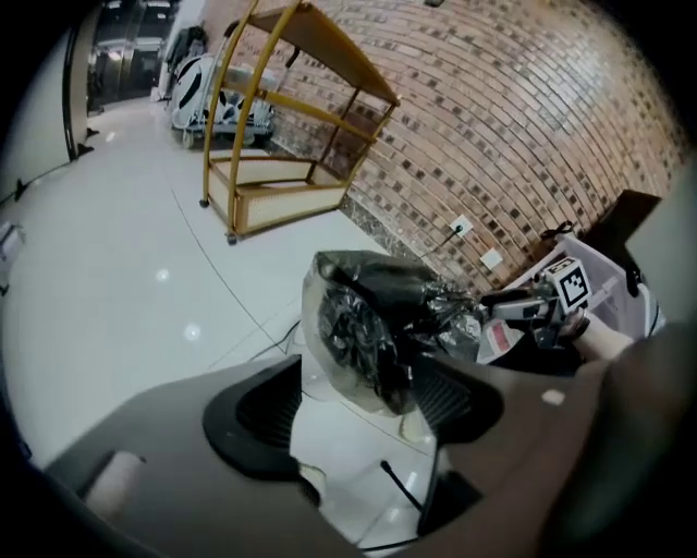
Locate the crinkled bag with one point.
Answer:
[376,326]

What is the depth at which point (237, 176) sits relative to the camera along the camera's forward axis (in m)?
0.564

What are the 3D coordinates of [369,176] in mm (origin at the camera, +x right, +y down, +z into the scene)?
(96, -564, 844)

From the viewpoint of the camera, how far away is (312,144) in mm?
894

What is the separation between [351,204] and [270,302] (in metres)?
0.759

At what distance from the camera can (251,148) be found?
101.5cm

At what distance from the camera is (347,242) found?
0.844 meters

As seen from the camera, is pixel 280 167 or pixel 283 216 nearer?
pixel 283 216

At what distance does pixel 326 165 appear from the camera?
921mm

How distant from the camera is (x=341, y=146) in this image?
2.711 ft

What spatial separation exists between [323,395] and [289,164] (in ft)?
3.330

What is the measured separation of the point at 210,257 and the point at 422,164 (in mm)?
975

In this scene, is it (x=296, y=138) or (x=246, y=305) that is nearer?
(x=246, y=305)

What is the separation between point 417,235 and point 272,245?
0.736 metres

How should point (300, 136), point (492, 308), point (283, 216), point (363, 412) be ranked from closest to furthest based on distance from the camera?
1. point (492, 308)
2. point (363, 412)
3. point (283, 216)
4. point (300, 136)

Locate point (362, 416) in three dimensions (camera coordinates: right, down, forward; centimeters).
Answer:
(2.6, 39.4, 37.6)

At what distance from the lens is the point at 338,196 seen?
85.6 centimetres

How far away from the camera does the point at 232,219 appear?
0.437 meters
